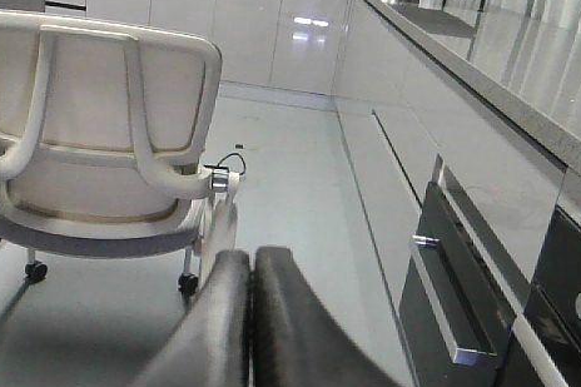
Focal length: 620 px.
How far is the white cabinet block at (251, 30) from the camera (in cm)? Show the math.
True size ≈ 39.0 cm
Edges: (214, 26), (276, 34)
Size in the image = sqrt((276 - 214)^2 + (34 - 26)^2) = 63 px
Depth = focal length * true size / size in the image = 620 * 39.0 / 63 = 383.8 cm
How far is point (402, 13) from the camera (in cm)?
215.6
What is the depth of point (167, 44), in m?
1.023
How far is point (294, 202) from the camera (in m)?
2.527
